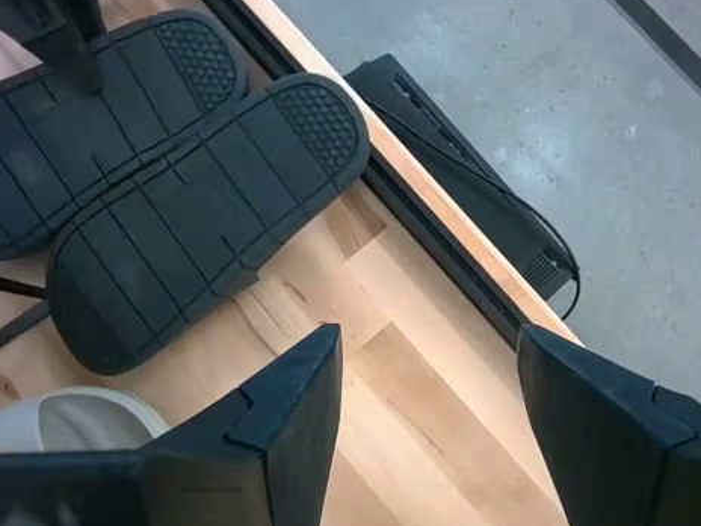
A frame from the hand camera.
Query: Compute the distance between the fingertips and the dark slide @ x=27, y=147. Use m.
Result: 0.31m
